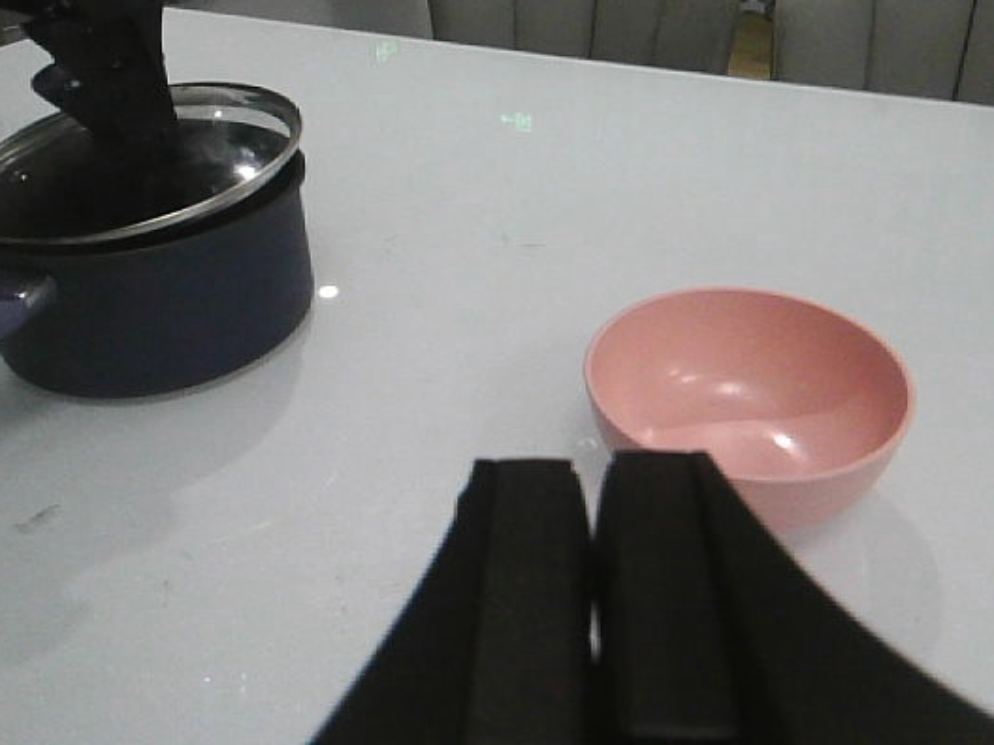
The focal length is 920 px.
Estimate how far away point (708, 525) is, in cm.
9.6
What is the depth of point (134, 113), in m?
0.44
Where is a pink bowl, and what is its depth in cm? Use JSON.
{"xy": [761, 379], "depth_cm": 44.3}
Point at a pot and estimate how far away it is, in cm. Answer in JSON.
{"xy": [134, 275], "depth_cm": 42.1}
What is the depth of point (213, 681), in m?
0.32
